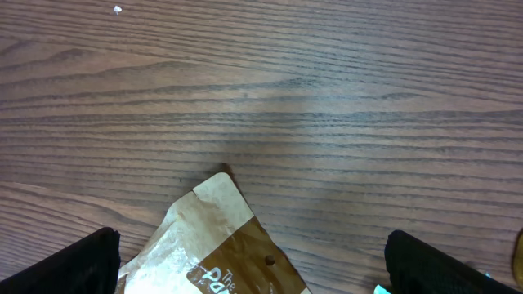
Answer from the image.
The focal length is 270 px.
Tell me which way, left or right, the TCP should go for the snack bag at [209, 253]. The snack bag at [209, 253]? left.
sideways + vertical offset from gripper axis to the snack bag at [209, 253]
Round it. It's 3 centimeters left and 7 centimeters down.
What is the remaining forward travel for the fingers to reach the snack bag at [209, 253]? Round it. 6 centimeters forward.
